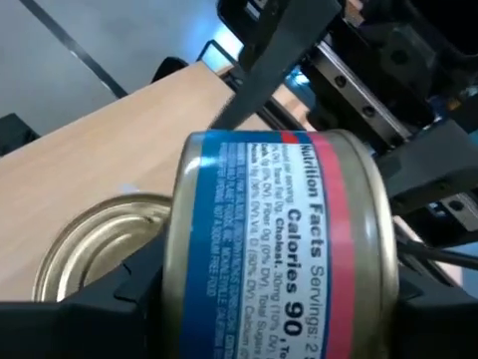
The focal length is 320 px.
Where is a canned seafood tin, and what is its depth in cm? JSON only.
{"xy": [281, 273], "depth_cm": 6.3}
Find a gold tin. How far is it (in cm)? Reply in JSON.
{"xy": [368, 225], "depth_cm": 6.4}
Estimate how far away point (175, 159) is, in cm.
30.8
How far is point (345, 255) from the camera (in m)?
0.062
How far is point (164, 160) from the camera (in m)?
0.301
